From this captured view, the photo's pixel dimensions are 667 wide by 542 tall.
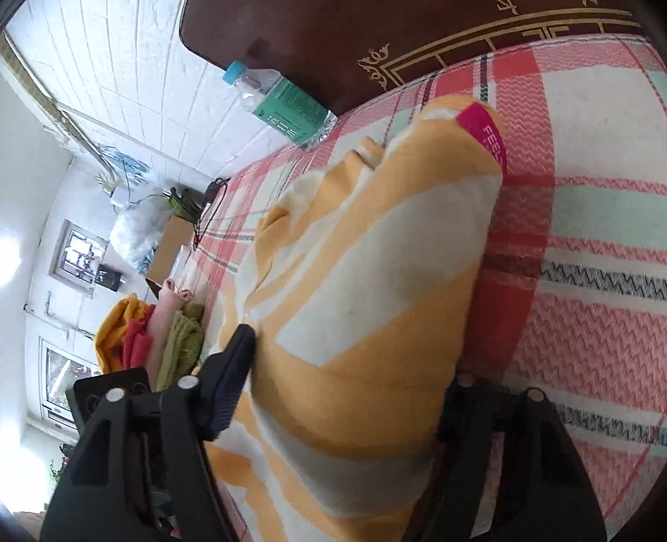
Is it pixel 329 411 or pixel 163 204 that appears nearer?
pixel 329 411

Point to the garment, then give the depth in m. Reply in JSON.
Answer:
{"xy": [377, 272], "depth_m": 0.075}

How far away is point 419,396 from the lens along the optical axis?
7.1cm

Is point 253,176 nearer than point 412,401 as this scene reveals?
No

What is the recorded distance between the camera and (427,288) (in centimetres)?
7.2

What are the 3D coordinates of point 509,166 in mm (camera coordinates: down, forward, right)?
(-48, 97, 83)

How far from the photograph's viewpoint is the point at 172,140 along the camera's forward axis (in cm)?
59.1

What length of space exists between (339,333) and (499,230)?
0.263 feet

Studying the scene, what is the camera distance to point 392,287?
7.3 cm

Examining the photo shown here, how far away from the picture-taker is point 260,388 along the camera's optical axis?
9.6 centimetres

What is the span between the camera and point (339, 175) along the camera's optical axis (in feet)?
0.539

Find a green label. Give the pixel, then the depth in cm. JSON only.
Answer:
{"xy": [287, 106], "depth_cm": 26.2}

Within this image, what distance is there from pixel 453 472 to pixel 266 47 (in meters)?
0.357

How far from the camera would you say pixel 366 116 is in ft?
0.729

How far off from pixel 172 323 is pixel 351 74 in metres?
0.445

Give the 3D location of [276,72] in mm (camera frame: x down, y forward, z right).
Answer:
(-238, 247, -66)

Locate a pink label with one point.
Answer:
(487,130)

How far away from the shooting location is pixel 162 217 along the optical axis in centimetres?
107.2

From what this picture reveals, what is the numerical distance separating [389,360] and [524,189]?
92mm

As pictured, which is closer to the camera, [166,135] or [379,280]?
[379,280]
